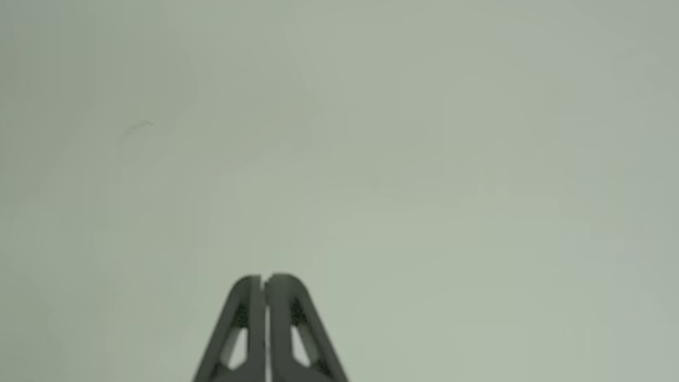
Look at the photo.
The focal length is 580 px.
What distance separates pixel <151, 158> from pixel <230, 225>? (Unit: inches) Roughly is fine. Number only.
4

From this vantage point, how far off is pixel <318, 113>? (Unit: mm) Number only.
570

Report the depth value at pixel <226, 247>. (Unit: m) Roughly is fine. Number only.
0.62

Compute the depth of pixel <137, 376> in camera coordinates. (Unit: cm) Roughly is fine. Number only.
68

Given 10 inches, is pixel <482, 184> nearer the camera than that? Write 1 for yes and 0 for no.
0

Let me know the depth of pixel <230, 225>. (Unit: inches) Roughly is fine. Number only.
24

